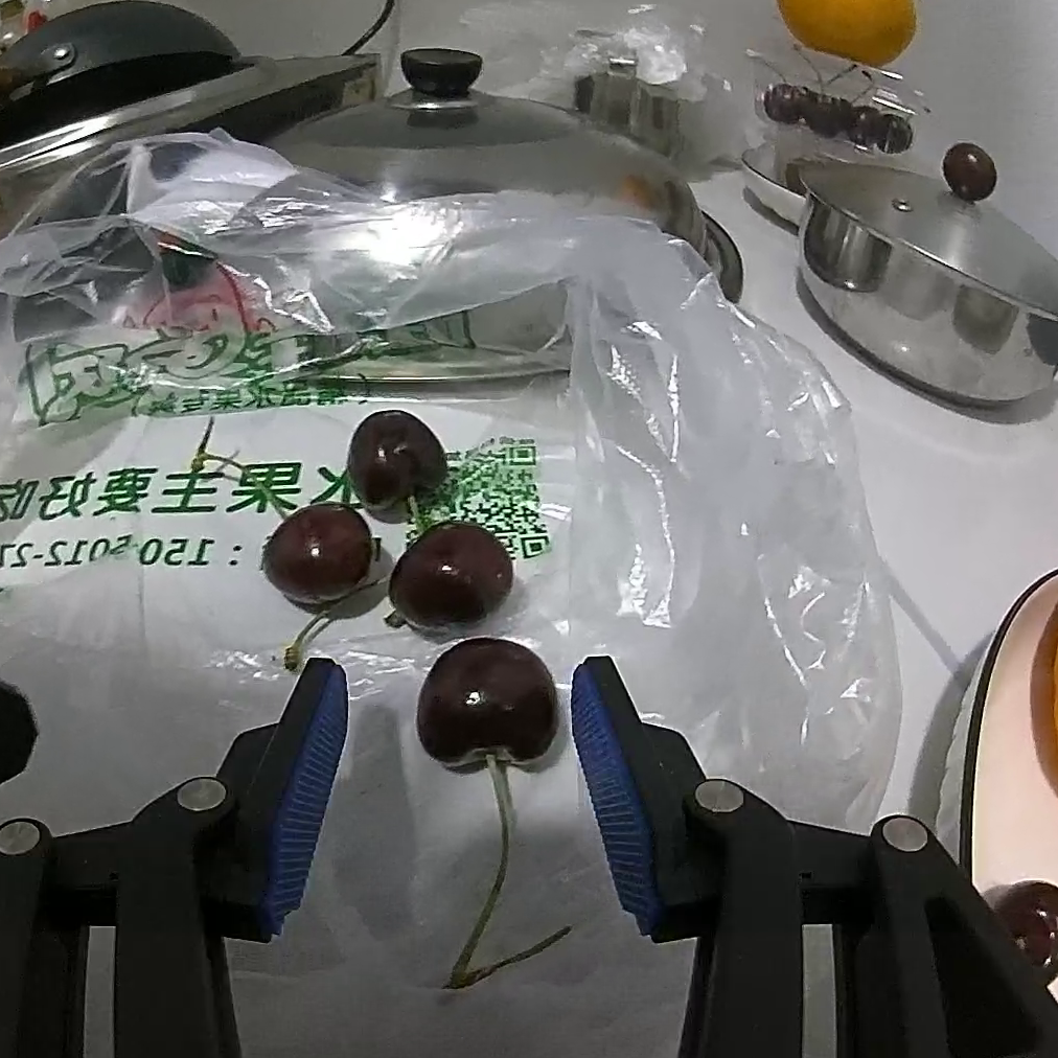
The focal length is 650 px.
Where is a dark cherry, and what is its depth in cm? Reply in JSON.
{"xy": [487, 695], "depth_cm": 12.2}
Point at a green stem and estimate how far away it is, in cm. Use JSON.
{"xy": [464, 973], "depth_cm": 10.1}
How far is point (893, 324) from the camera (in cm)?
22.2
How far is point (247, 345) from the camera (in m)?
0.219
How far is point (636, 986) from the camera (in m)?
0.097
